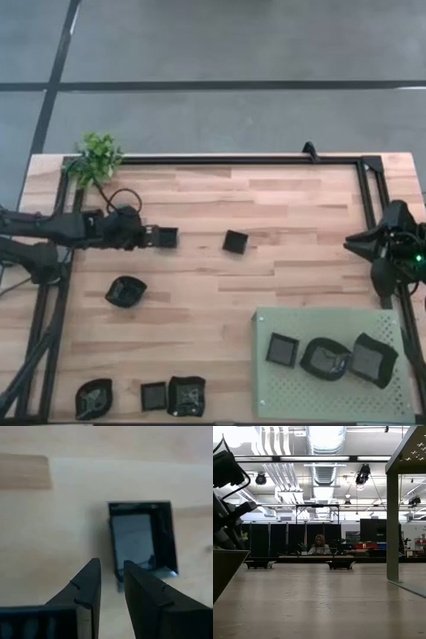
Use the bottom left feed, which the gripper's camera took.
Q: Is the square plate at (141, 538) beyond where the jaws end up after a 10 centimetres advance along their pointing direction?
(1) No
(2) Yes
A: (1)
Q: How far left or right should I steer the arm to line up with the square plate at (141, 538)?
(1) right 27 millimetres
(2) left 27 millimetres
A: (1)
